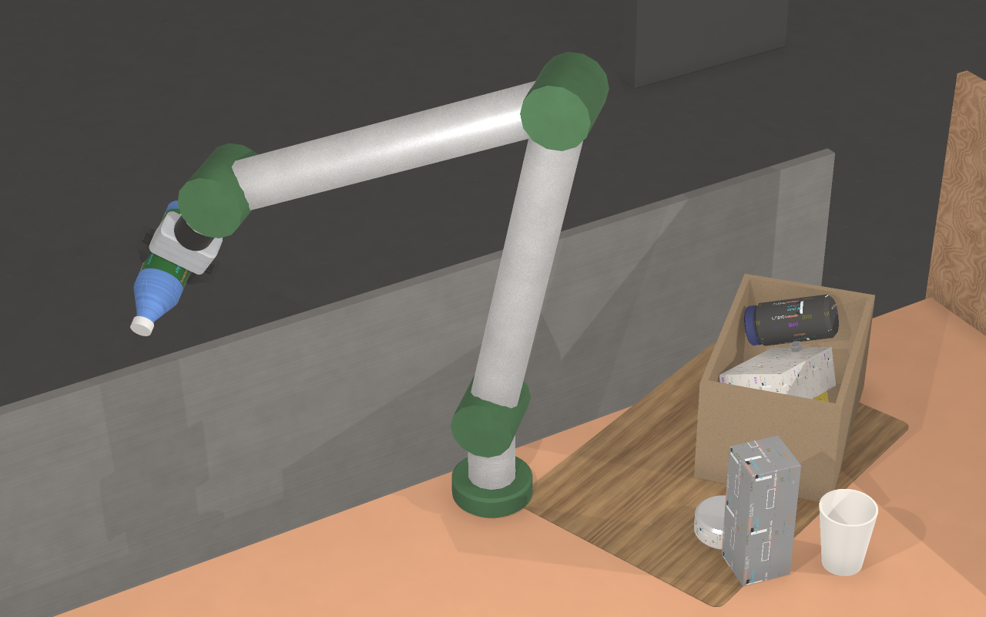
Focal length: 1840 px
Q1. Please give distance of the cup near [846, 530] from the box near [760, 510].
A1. Estimated: 0.12 metres.

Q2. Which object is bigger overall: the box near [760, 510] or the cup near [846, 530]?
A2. The box, at its longest.

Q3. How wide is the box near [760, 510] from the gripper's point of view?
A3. 0.10 metres, roughly.

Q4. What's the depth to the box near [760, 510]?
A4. It's roughly 2.43 metres from the lens.

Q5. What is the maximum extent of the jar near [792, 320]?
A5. It's about 0.14 metres long.

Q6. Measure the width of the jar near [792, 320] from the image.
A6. It measures about 0.06 metres.

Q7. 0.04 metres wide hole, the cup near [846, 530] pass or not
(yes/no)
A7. No.

